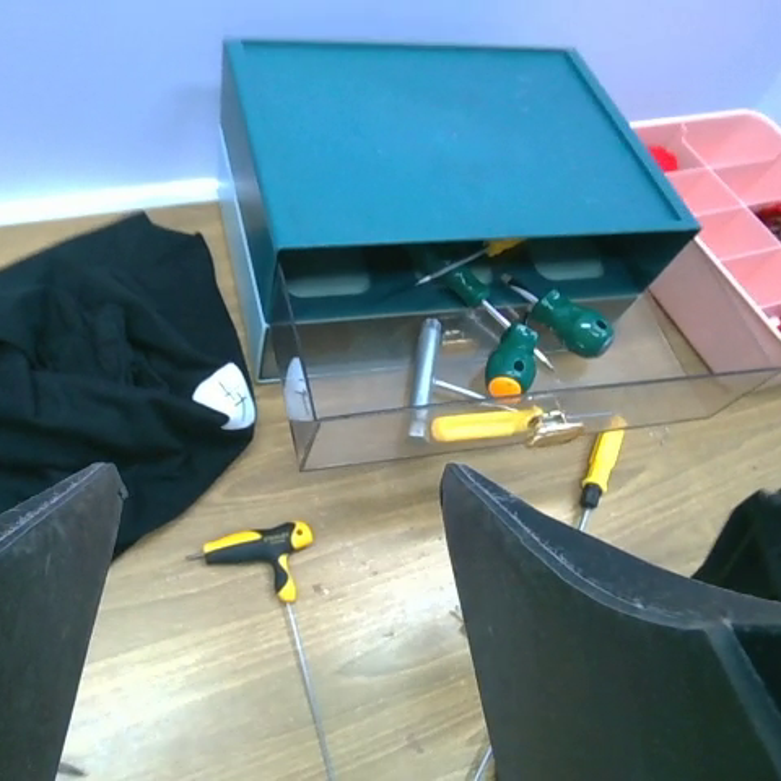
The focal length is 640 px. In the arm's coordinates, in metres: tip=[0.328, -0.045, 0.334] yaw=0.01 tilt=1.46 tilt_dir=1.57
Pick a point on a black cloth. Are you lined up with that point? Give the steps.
Black cloth: pixel (130, 301)
Going straight down, the gripper lands at: (227, 695)
Offset right in the picture ≈ -0.095 m
Offset up in the picture ≈ 0.271 m
Picture right, in the arm's axes = (cos(yaw), sin(yaw)) = (cos(0.01), sin(0.01)) = (1.000, 0.010)
Picture up, in the arm's axes = (-sin(yaw), cos(yaw)) = (-0.010, 1.000)
Move = offset right × picture right + offset up × picture up = -0.095 × (1.000, 0.010) + 0.271 × (-0.010, 1.000) = (-0.098, 0.270) m
New position = tip + move = (0.328, -0.045) + (-0.098, 0.270) = (0.230, 0.225) m
Distance to move = √((-0.098)² + 0.270²) = 0.287 m
Lined up (within 0.02 m)? 0.287 ≥ 0.02, so no
